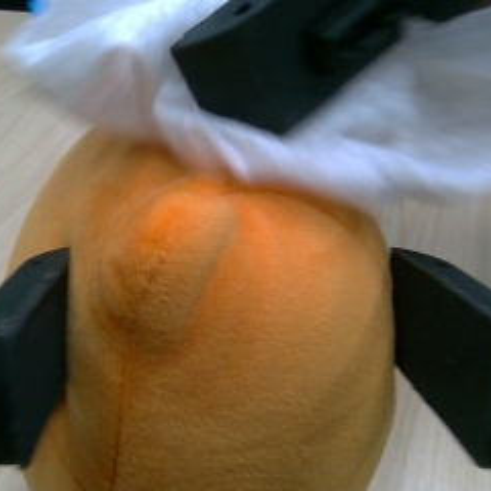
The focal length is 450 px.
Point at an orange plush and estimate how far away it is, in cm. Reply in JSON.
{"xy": [230, 389], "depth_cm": 6.8}
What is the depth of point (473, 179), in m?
0.078
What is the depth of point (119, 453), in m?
0.070
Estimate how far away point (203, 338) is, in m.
0.068
